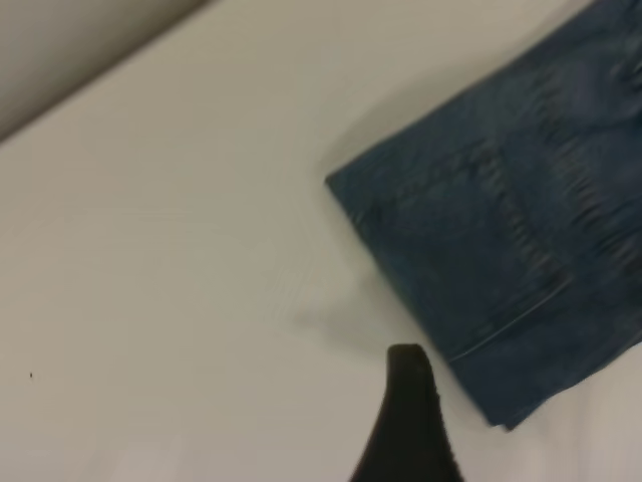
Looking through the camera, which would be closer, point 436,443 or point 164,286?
point 436,443

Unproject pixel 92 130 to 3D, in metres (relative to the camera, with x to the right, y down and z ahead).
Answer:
(-0.167, -0.084, 0.440)

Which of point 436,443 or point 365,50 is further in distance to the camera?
point 365,50

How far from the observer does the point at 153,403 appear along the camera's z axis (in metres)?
0.410

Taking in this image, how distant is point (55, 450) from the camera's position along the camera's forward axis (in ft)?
1.353

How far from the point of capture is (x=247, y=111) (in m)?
0.430

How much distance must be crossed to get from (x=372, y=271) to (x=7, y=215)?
0.853ft

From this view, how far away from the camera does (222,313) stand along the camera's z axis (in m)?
0.414

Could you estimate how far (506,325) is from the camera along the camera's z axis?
0.384m

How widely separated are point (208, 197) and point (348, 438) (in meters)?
0.187

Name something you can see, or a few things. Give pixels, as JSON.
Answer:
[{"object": "pants", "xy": [502, 261]}]

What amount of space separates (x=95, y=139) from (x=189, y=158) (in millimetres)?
70

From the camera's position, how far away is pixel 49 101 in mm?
491

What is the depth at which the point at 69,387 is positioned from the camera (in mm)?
417

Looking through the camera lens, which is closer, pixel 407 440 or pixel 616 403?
pixel 407 440

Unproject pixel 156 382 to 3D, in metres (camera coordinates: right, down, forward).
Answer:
(-0.114, 0.089, 0.412)

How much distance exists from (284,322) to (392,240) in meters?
0.090

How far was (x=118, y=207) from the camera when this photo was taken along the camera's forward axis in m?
0.431
